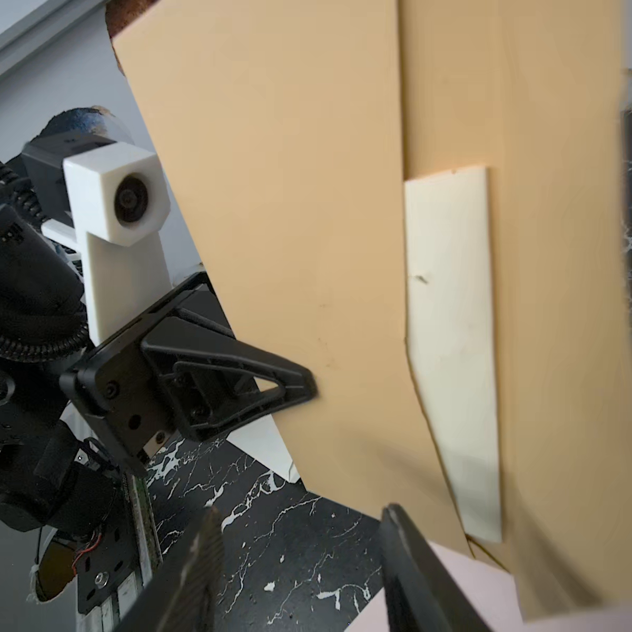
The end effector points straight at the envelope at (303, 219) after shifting 0.0 centimeters to the left and 6.4 centimeters up.
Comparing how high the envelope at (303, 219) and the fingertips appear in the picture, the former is higher.
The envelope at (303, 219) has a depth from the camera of 11.1 centimeters.
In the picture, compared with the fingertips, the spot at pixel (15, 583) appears lower.
